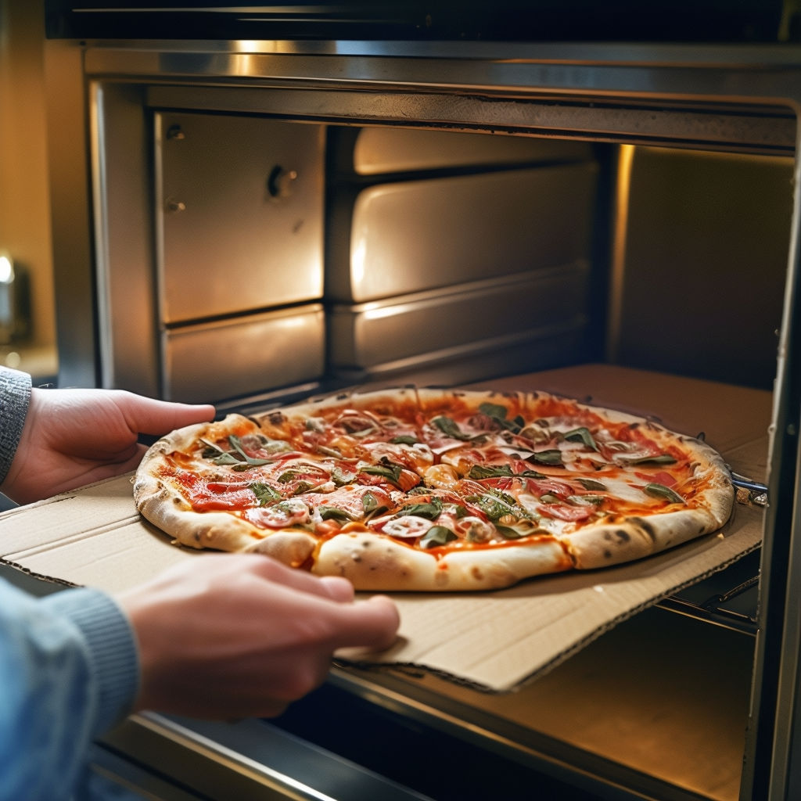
(1) For this photo, is the ribbed cuff seen at column 103, row 651 or the pizza seen at column 436, row 488 closer to the camera?
[A] the pizza [B] the ribbed cuff
Solution: B
(2) What is the maximum extent of the pizza seen at column 436, row 488?
[A] 1234 mm [B] 677 mm [C] 2252 mm [D] 371 mm
Solution: D
